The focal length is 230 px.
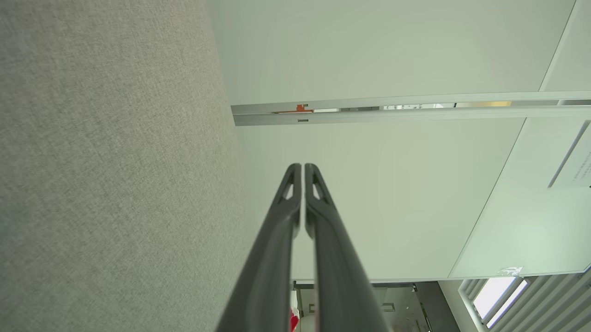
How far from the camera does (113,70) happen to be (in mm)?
163

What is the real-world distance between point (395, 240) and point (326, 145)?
0.585 m

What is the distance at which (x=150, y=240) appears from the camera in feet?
0.643

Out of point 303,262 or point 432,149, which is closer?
point 432,149

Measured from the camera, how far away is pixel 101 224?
0.503ft

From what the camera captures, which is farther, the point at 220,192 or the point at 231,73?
the point at 231,73

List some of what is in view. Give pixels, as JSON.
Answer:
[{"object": "wall sign", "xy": [579, 171]}]

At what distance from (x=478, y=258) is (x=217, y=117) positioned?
52.85 inches

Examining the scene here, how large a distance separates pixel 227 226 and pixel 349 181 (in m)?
0.598

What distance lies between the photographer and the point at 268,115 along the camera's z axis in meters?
0.755

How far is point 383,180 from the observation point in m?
0.853

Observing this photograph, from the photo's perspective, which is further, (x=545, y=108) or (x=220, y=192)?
(x=545, y=108)

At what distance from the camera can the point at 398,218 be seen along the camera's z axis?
37.32 inches

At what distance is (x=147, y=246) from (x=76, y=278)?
0.058 meters

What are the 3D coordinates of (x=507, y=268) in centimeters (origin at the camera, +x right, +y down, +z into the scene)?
(106.3, 54.9, 106.5)

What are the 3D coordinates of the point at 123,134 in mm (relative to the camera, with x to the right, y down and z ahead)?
(-133, -18, 172)

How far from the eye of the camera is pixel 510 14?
1.823 ft

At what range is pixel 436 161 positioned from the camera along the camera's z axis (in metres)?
0.795
